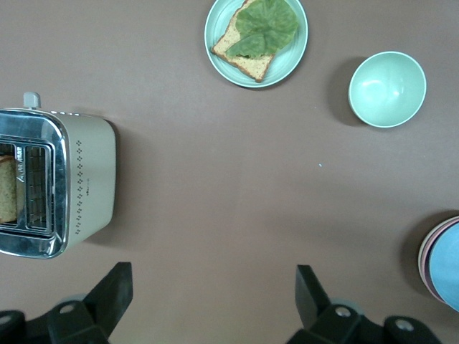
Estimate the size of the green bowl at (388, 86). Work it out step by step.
Real size ≈ 13.5 cm
Opposite edges: (387, 51), (387, 127)
Apparent size = 127 - 51 = 76 px
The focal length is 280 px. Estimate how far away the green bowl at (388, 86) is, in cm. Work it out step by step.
Distance = focal length · real size / apparent size = 280 · 13.5 / 76 = 49.7 cm
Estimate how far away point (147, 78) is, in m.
0.58
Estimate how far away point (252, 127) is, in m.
0.58
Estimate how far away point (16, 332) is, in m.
0.10
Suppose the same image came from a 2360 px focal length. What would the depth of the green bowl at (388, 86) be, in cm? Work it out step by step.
Distance = focal length · real size / apparent size = 2360 · 13.5 / 76 = 419.2 cm
